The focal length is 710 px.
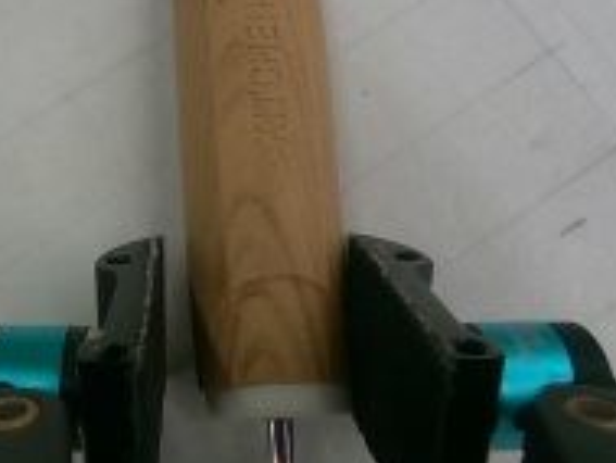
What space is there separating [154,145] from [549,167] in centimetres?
6.5

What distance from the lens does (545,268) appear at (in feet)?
0.397

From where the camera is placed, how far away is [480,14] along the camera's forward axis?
0.431 ft

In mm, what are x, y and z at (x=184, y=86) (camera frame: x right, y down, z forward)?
(-20, -23, 113)

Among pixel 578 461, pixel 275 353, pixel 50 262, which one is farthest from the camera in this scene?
pixel 50 262

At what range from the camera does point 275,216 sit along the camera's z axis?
0.094 meters

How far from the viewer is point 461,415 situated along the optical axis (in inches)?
2.73

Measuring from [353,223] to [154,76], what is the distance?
1.65 inches

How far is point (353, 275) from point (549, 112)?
2.22 inches

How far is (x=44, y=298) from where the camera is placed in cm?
10.9

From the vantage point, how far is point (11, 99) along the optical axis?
116mm

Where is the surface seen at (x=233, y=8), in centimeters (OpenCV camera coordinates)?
(-1.2, -3.5, 11.2)

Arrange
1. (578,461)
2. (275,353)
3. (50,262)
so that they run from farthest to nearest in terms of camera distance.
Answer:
(50,262), (275,353), (578,461)

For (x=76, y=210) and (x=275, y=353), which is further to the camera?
(x=76, y=210)

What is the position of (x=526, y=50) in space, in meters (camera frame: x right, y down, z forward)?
(0.036, -0.031, 0.131)

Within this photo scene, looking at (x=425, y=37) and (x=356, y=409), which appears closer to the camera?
(x=356, y=409)

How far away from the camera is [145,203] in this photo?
115 millimetres

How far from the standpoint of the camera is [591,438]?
6.5 centimetres

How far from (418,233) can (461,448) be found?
0.053 m

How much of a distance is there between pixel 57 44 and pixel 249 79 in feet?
0.125

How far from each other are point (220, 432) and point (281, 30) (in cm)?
6.2

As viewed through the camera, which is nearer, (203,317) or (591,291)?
(203,317)

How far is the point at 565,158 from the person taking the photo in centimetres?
12.6
